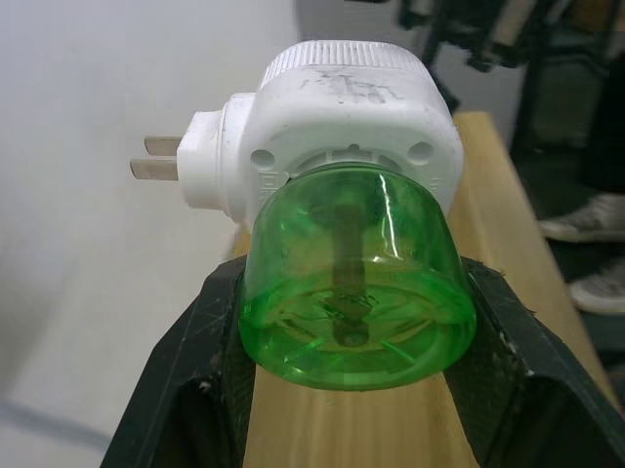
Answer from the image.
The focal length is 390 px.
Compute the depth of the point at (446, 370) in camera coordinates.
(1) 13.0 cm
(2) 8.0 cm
(2)
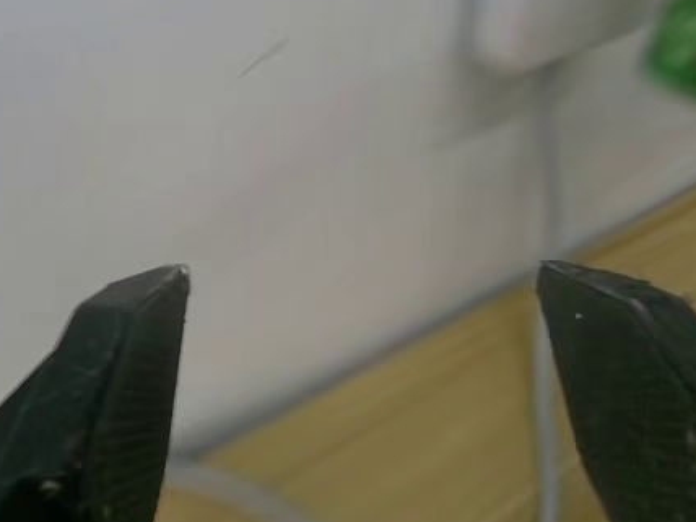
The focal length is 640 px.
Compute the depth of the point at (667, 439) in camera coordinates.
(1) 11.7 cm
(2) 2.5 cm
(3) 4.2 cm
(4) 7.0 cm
(4)
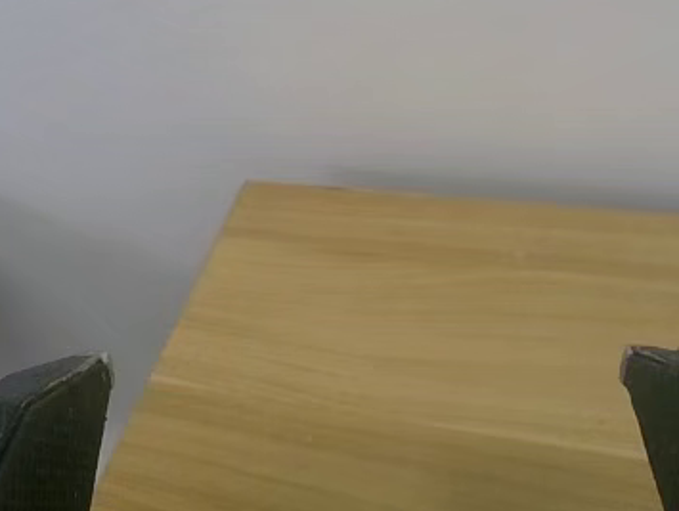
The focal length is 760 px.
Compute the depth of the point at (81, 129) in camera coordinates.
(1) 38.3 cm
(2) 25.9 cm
(1)
